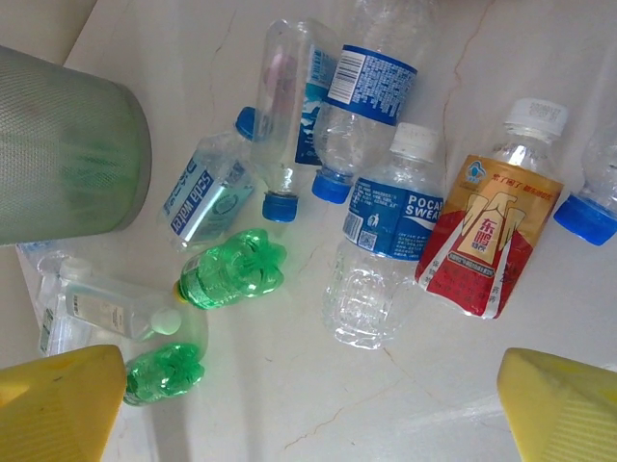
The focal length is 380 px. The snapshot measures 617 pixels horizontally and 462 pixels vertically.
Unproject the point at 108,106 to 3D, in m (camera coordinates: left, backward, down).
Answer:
(0.236, -0.448, -0.149)

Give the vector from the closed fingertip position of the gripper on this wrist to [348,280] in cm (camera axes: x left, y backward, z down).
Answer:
(-2.8, -17.3, 0.1)

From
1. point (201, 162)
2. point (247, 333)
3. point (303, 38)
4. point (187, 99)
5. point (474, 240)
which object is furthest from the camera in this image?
point (187, 99)

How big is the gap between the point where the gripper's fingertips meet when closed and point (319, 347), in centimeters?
27.8

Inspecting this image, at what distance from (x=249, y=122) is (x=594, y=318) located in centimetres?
29.7

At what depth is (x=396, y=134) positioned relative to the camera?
0.859 ft

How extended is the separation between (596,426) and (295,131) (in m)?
0.268

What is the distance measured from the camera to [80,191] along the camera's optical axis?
0.426 metres

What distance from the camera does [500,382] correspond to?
0.095 meters

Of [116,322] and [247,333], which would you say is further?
[116,322]

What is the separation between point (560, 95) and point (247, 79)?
0.276 meters

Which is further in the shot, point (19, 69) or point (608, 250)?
point (19, 69)

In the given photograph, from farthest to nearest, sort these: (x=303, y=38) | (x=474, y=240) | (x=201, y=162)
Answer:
(x=201, y=162) > (x=303, y=38) > (x=474, y=240)

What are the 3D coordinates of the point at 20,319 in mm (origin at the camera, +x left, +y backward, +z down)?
(582, -762, 179)

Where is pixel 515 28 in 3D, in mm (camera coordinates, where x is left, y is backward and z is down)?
(-140, -252, -136)

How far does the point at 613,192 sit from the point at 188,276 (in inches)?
13.17

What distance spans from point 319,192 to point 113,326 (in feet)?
1.087

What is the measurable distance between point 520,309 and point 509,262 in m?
0.066

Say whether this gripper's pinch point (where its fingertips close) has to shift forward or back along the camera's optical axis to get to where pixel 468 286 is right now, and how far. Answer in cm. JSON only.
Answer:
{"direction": "forward", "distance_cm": 13.3}

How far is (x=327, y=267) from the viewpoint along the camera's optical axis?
34.9cm

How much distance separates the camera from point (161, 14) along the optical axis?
0.457 m

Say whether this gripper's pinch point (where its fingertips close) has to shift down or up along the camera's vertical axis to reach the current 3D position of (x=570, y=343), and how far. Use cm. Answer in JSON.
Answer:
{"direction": "down", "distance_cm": 4.1}

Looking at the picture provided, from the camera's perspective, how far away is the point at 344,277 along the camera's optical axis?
0.270 m

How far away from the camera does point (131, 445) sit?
1.870ft

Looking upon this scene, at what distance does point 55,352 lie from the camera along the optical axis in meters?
0.569

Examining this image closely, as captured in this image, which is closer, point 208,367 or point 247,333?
point 247,333

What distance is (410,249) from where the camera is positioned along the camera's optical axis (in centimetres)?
25.2
